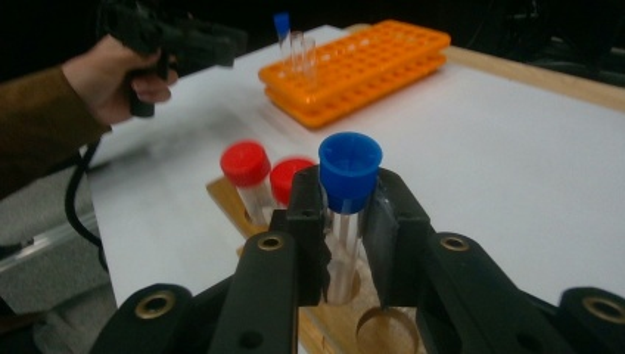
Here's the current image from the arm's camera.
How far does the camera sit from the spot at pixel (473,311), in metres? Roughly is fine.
0.05 m.
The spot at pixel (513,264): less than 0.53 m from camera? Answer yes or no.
yes
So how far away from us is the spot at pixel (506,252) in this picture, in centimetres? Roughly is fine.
That's 23 cm.
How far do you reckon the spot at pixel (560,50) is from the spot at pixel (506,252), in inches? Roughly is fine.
Approximately 80 in.
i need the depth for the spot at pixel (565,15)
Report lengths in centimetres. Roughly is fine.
The depth is 164 cm.
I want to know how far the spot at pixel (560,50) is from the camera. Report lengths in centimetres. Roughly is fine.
That's 170 cm.
